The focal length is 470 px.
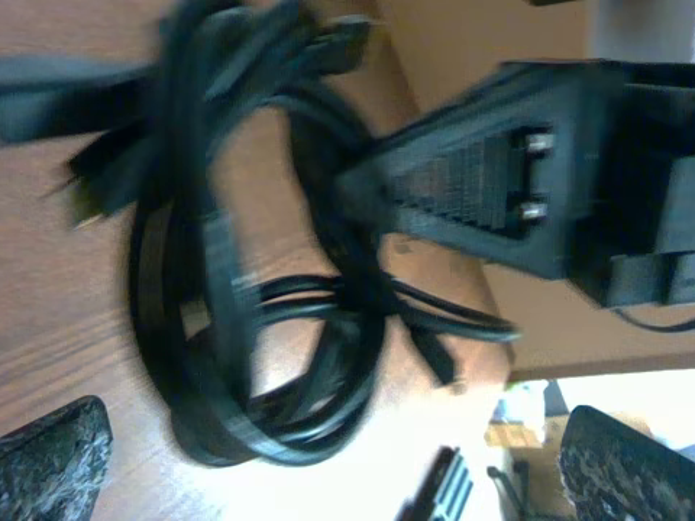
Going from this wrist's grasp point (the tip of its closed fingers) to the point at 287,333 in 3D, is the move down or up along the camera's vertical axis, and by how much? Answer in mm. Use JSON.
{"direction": "down", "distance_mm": 37}

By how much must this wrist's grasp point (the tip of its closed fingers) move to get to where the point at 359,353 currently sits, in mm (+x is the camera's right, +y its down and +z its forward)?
(5, -5, 51)

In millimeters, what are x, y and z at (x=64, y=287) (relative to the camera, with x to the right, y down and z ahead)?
(-188, 18, 309)

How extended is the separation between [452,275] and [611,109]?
0.662m

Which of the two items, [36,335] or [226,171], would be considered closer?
[36,335]

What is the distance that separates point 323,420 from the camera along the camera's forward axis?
5.30 inches

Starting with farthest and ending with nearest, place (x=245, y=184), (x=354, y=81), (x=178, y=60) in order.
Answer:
(x=354, y=81), (x=245, y=184), (x=178, y=60)

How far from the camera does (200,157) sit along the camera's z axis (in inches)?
3.70

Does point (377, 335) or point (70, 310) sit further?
point (70, 310)

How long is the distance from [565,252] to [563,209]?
1.5 cm

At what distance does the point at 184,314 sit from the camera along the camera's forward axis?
0.094 meters

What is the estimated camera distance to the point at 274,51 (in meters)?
0.117

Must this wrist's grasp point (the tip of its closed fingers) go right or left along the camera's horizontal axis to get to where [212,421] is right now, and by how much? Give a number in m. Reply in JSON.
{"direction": "left", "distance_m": 0.027}

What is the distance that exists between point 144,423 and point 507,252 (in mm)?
288

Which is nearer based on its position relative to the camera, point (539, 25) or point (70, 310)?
point (70, 310)

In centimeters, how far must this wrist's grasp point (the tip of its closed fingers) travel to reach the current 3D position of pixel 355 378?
4.9

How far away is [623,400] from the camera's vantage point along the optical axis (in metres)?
2.390

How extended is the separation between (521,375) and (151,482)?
0.747 m

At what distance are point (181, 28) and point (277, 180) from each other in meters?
0.412

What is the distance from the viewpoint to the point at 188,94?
93 mm

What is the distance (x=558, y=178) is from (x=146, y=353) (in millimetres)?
117

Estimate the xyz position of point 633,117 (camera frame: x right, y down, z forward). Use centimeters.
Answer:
(7.9, -3.9, 12.9)

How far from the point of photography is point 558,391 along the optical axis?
2608mm

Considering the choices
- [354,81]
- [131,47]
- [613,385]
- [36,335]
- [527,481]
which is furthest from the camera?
[527,481]

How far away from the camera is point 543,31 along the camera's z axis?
2.405 feet

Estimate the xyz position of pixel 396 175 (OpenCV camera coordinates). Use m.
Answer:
(0.014, -0.024, 0.135)

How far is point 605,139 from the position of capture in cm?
13.5
